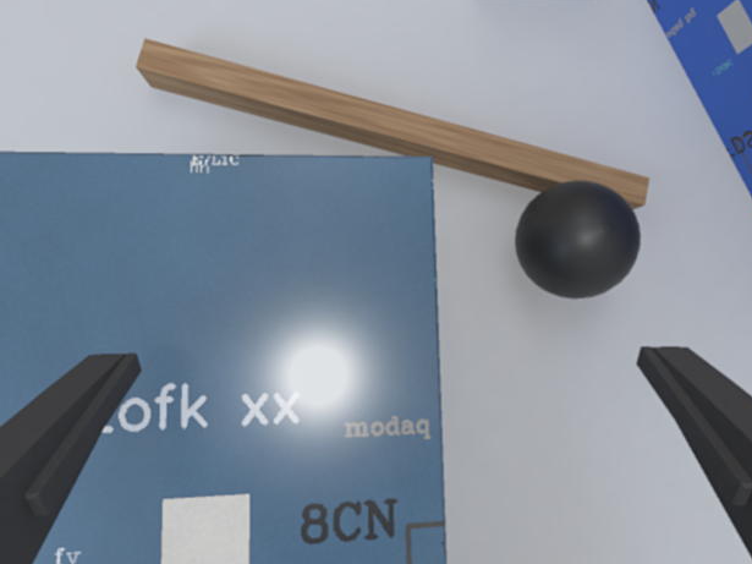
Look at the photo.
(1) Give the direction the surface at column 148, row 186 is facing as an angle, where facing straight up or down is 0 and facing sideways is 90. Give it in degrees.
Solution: 0 degrees
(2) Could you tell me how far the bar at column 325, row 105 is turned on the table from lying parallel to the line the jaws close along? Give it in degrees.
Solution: 14 degrees
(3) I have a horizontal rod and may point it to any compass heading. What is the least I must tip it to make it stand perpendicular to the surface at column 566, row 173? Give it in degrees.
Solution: 90 degrees
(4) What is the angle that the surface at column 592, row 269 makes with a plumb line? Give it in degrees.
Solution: 52 degrees
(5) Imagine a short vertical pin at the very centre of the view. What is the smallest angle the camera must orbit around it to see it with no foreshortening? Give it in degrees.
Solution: 83 degrees
